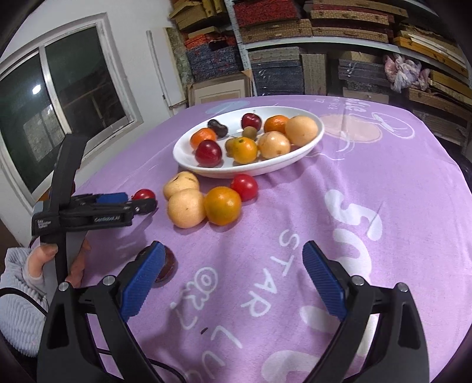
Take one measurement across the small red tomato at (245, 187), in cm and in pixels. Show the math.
Physical size ≈ 3.2 cm
Endpoints: (236, 175), (254, 197)
Size in pixels = √((254 - 236)² + (197 - 175)²) = 28 px
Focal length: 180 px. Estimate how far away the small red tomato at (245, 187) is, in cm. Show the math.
Depth = focal length × physical size / size in pixels = 180 × 3.2 / 28 = 20.6 cm
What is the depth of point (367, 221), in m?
0.15
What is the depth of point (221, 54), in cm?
122.9
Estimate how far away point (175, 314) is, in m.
0.13
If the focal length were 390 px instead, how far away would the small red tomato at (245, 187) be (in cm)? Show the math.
Depth = focal length × physical size / size in pixels = 390 × 3.2 / 28 = 44.6 cm
